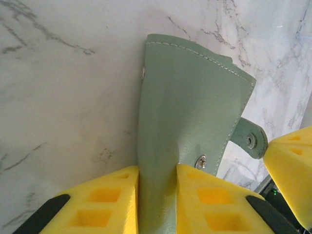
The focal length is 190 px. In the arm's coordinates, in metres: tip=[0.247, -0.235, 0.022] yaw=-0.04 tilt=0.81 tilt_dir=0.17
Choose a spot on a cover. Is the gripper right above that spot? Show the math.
Cover: at (189, 107)
Spot straight below the gripper: (157, 175)
Error right in the image ≈ 0.009 m
Error up in the image ≈ 0.035 m
Image right, in the arm's axes = (cos(yaw), sin(yaw)) = (cos(-0.04), sin(-0.04)) = (0.999, -0.040)
Image up, in the arm's axes = (-sin(yaw), cos(yaw)) = (0.040, 0.999)
Move = error right × image right + error up × image up = 0.009 × (0.999, -0.040) + 0.035 × (0.040, 0.999) = (0.010, 0.035) m
Goal = tip + move = (0.247, -0.235) + (0.010, 0.035) = (0.257, -0.200) m
Length of the move = √(0.010² + 0.035²) = 0.036 m
Lined up (within 0.02 m)? 0.036 ≥ 0.02, so no
